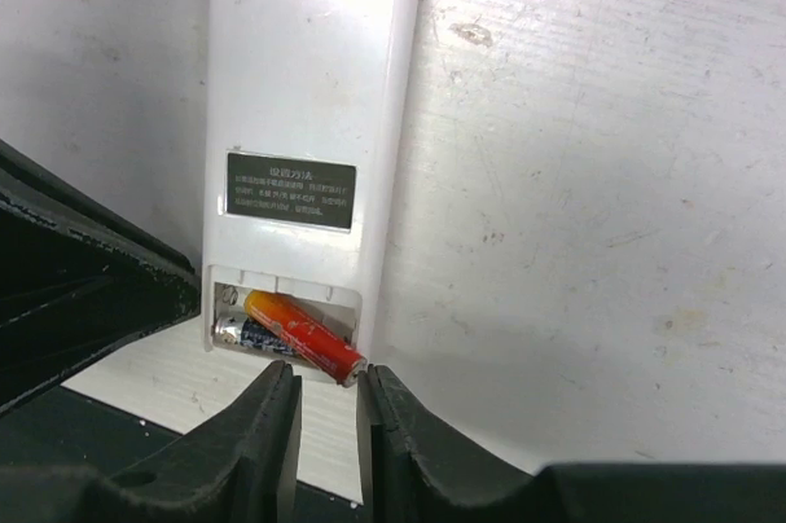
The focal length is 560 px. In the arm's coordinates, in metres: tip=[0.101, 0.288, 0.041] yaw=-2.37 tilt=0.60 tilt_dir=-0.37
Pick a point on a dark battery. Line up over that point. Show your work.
Dark battery: at (238, 330)
Spot straight below the gripper: (339, 355)
Error right in the image ≈ -0.034 m
Error up in the image ≈ 0.001 m
Image right, in the arm's axes = (cos(yaw), sin(yaw)) = (cos(-2.37), sin(-2.37)) = (-0.717, -0.697)
Image up, in the arm's axes = (-sin(yaw), cos(yaw)) = (0.697, -0.717)
Move = error right * image right + error up * image up = -0.034 * (-0.717, -0.697) + 0.001 * (0.697, -0.717) = (0.025, 0.023) m
Goal = tip + move = (0.101, 0.288) + (0.025, 0.023) = (0.126, 0.311) m
Distance to move = sqrt(0.025^2 + 0.023^2) = 0.034 m
Lined up before moving (within 0.02 m)? 0.034 >= 0.02, so no
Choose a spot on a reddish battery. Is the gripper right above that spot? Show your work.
Reddish battery: at (272, 310)
Spot straight below the gripper: (339, 355)
Error right in the image ≈ -0.022 m
Error up in the image ≈ 0.010 m
Image right, in the arm's axes = (cos(yaw), sin(yaw)) = (cos(-2.37), sin(-2.37)) = (-0.717, -0.697)
Image up, in the arm's axes = (-sin(yaw), cos(yaw)) = (0.697, -0.717)
Move = error right * image right + error up * image up = -0.022 * (-0.717, -0.697) + 0.010 * (0.697, -0.717) = (0.023, 0.008) m
Goal = tip + move = (0.101, 0.288) + (0.023, 0.008) = (0.124, 0.296) m
Distance to move = sqrt(0.023^2 + 0.008^2) = 0.024 m
Lined up (within 0.02 m)? 0.024 >= 0.02, so no
